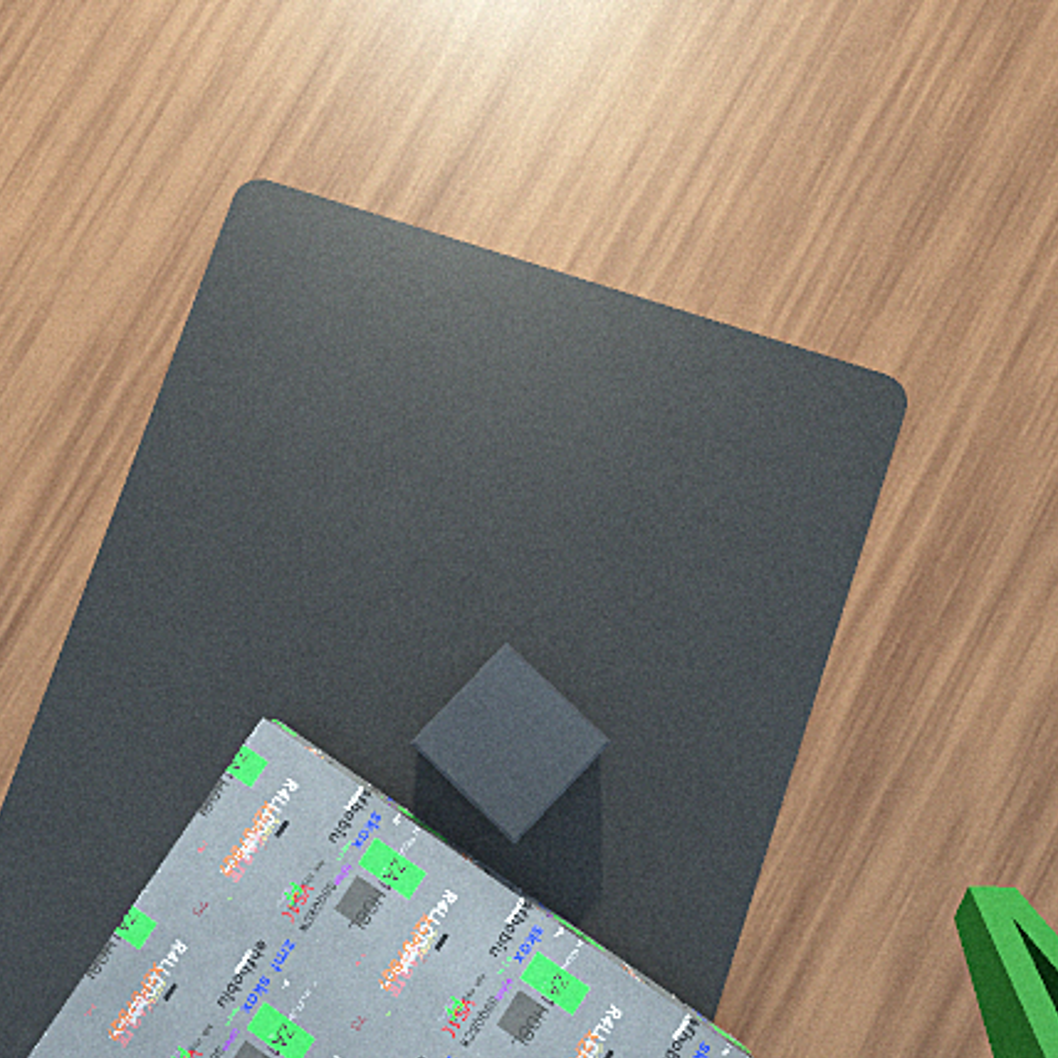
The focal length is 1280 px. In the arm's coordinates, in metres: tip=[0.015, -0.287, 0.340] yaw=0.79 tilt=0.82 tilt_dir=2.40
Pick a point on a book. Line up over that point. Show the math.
Book: at (376, 1009)
Going straight down, the gripper lands at: (469, 796)
Error right in the picture ≈ -0.026 m
Error up in the picture ≈ -0.064 m
Picture right, in the arm's axes = (cos(yaw), sin(yaw)) = (cos(0.79), sin(0.79)) = (0.704, 0.710)
Picture up, in the arm's axes = (-sin(yaw), cos(yaw)) = (-0.710, 0.704)
Move = error right · picture right + error up · picture up = -0.026 · (0.704, 0.710) + (-0.064) · (-0.710, 0.704) = (0.027, -0.064) m
Goal = tip + move = (0.015, -0.287) + (0.027, -0.064) = (0.042, -0.351) m
Distance to move = √(0.027² + (-0.064)²) = 0.069 m
Lined up to begin with (within 0.02 m)? 0.069 ≥ 0.02, so no
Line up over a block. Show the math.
Block: at (510, 742)
Going straight down, the gripper lands at: (469, 796)
Error right in the picture ≈ 0.012 m
Error up in the picture ≈ 0.016 m
Picture right, in the arm's axes = (cos(yaw), sin(yaw)) = (cos(0.79), sin(0.79)) = (0.704, 0.710)
Picture up, in the arm's axes = (-sin(yaw), cos(yaw)) = (-0.710, 0.704)
Move = error right · picture right + error up · picture up = 0.012 · (0.704, 0.710) + 0.016 · (-0.710, 0.704) = (-0.003, 0.020) m
Goal = tip + move = (0.015, -0.287) + (-0.003, 0.020) = (0.012, -0.267) m
Distance to move = √((-0.003)² + 0.020²) = 0.02022 m
Lined up to begin with (within 0.02 m)? 0.02022 ≥ 0.02, so no
